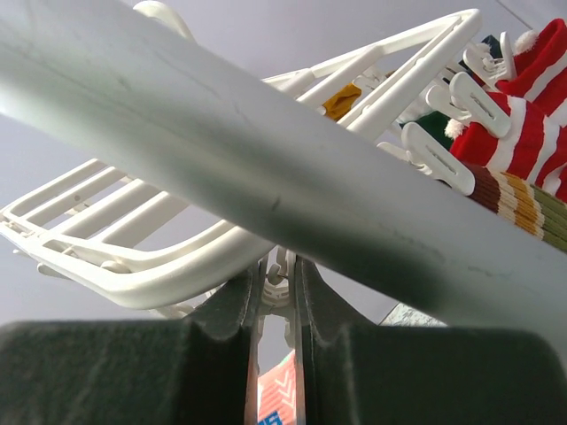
Depth estimate for the surface at (28, 135), please. [centimeters]

~56.9 cm

Please give distance of the surface at (224, 305) from the surface at (156, 241). [centimeters]

~60.8 cm

Looking at this photo, what's the depth of the surface at (312, 264)? [centimeters]

~12.6 cm

Need to know the nearer one: the surface at (224, 305) or the surface at (156, 241).

The surface at (224, 305)

Quick one: how much further out is the surface at (388, 320) than the surface at (288, 28)? [centimeters]

~19.2 cm

How much distance separates the camera from the surface at (489, 403)? [centimeters]

~2.9 cm

